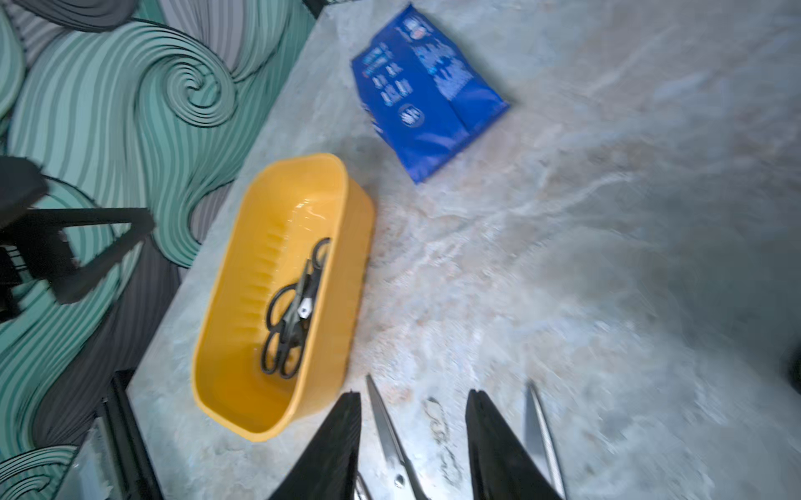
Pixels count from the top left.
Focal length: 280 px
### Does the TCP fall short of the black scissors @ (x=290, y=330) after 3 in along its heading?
Yes

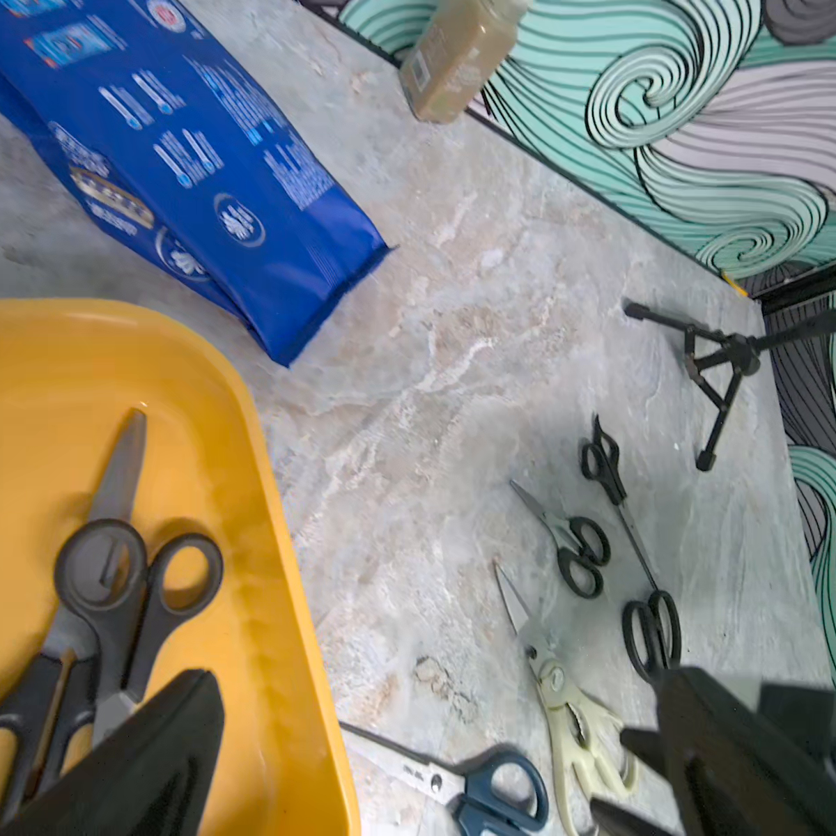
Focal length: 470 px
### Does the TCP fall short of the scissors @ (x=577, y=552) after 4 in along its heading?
Yes

